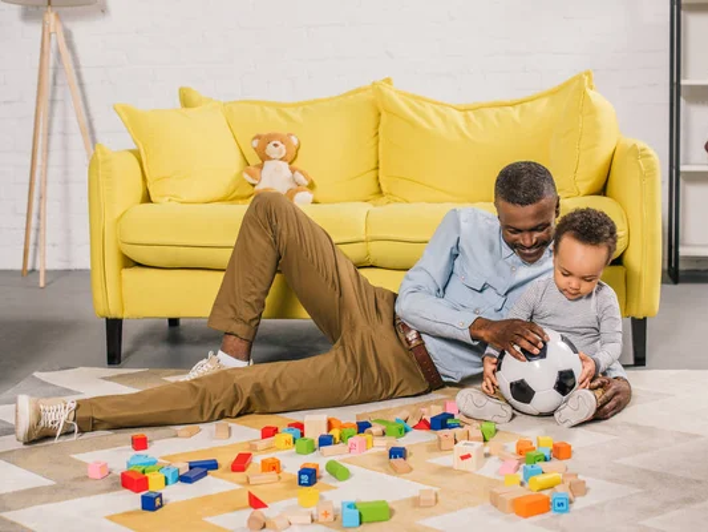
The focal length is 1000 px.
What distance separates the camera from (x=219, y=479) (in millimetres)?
2176

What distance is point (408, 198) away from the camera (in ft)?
12.8

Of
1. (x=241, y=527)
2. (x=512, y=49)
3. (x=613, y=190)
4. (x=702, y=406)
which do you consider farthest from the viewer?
(x=512, y=49)

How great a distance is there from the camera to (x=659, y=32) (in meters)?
5.13

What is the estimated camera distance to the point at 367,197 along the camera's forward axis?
158 inches

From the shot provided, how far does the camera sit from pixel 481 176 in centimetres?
376

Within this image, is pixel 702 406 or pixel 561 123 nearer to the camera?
pixel 702 406

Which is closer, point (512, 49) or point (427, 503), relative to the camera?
point (427, 503)

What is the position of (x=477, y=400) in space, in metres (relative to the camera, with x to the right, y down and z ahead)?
(0.32, 0.35, 2.56)

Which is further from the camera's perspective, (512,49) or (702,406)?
(512,49)

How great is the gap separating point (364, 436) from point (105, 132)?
3706 millimetres

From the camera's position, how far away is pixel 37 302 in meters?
4.66

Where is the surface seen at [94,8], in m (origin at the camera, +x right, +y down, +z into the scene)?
(-1.43, -1.42, 5.51)

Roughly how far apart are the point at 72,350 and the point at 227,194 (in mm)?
838

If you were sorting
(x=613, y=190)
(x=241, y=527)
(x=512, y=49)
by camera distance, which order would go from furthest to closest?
(x=512, y=49), (x=613, y=190), (x=241, y=527)

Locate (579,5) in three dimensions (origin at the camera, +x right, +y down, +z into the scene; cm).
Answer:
(116, -134, 515)

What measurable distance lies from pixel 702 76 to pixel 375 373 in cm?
320

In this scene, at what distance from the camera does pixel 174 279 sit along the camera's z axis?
3.37 meters

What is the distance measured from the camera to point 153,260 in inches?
133

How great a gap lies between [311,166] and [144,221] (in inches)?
34.5

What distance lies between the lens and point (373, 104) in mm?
4051

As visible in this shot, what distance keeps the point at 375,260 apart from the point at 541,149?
0.84 m

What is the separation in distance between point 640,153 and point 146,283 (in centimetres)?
169
